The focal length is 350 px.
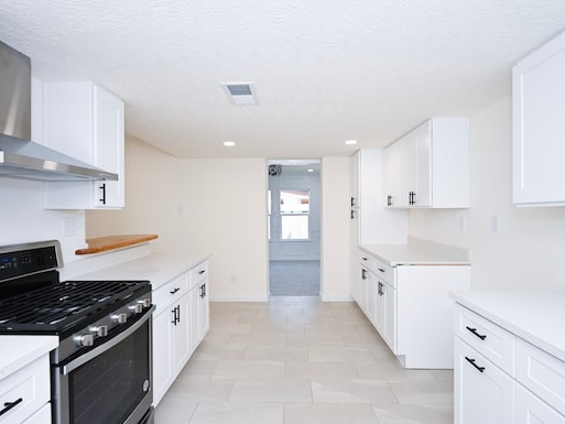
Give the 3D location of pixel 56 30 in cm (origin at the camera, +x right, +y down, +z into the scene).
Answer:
(-99, -80, 154)

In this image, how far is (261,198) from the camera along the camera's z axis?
17.1 feet

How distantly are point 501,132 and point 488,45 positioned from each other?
1.06 m

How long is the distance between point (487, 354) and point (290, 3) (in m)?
1.71

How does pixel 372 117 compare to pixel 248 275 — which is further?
pixel 248 275

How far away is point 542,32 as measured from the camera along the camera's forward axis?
153 cm

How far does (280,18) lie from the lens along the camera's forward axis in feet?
4.65

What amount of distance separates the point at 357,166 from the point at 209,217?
232 cm

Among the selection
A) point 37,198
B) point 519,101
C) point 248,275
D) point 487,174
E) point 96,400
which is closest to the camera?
point 96,400

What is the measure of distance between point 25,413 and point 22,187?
1.37m

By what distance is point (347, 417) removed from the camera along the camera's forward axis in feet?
7.36

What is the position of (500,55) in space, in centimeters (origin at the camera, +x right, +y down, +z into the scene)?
(111, -80, 176)

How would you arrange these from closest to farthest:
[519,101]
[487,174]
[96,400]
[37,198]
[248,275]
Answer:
1. [96,400]
2. [519,101]
3. [37,198]
4. [487,174]
5. [248,275]

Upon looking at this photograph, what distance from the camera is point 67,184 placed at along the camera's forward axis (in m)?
2.20

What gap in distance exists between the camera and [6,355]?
43.2 inches

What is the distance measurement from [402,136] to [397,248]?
4.22ft

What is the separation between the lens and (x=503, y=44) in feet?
5.40

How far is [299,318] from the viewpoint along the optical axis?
434cm

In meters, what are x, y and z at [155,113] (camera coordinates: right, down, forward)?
(-1.03, -0.79, 2.82)

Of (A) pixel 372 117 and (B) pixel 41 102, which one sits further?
(A) pixel 372 117

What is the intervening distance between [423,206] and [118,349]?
263 centimetres

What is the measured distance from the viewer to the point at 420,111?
2777 mm
